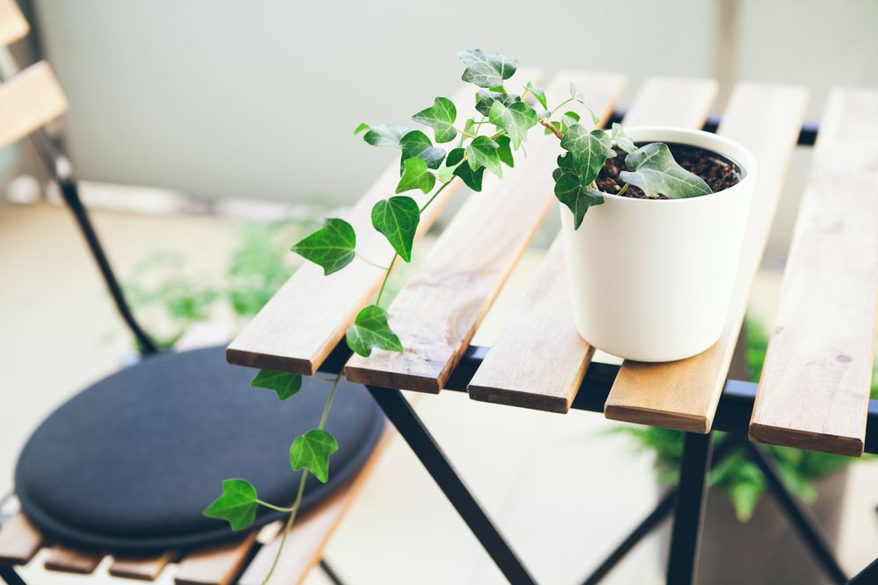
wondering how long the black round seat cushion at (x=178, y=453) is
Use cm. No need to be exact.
34 cm
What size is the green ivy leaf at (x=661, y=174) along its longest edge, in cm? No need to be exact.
6 cm
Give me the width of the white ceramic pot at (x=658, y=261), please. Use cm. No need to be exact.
13 cm
